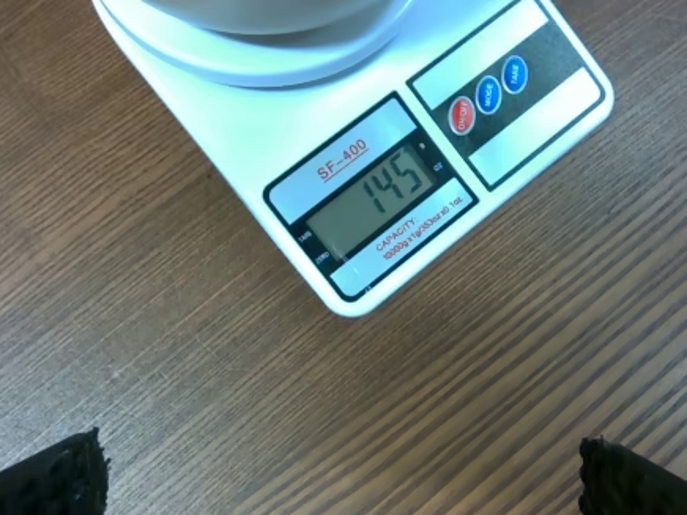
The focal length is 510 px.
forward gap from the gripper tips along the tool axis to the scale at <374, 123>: 13.7 centimeters.
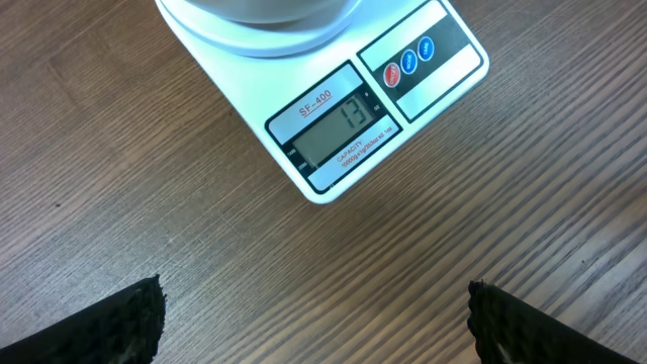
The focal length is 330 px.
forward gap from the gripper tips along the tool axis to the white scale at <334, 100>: 13.2 centimeters.
